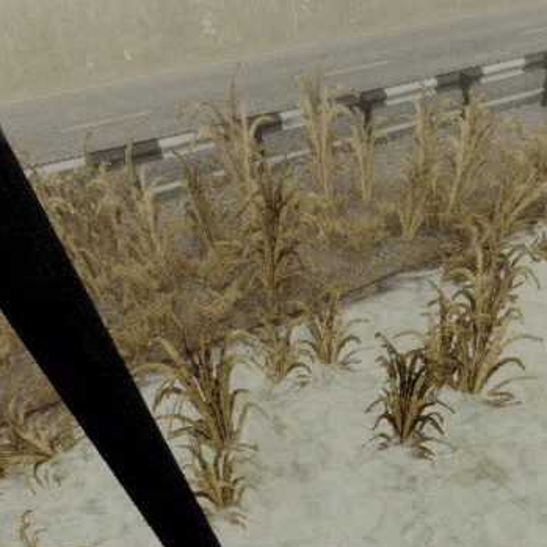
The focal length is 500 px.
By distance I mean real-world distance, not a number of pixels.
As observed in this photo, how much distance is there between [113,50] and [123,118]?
266 inches

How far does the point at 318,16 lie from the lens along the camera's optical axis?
18788mm

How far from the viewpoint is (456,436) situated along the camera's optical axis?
4.75 metres

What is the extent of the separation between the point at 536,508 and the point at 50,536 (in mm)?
4421

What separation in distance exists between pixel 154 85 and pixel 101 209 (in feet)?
27.6

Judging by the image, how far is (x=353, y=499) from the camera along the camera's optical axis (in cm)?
434

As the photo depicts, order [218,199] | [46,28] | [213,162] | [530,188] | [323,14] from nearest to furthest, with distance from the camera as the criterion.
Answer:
[530,188]
[213,162]
[218,199]
[46,28]
[323,14]

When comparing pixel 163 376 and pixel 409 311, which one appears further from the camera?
pixel 409 311

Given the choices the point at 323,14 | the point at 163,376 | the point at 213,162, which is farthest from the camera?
the point at 323,14

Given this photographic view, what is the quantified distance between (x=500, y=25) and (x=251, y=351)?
13977 mm

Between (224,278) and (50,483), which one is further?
(224,278)

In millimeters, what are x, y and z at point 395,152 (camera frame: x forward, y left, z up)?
(9181, -2221, 2074)

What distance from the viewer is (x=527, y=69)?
32.6 feet

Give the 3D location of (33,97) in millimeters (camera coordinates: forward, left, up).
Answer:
(14320, 5682, 4071)

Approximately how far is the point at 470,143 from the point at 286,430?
4156 mm

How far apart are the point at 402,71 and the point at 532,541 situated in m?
11.1

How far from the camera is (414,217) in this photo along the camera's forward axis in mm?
6592

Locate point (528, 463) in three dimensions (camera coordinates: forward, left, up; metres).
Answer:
(4.36, -2.49, -1.84)

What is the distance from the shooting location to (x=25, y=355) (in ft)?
19.4

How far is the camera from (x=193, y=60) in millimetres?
16726

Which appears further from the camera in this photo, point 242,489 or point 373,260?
point 373,260

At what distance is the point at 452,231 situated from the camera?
692 cm

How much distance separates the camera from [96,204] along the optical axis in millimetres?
6317
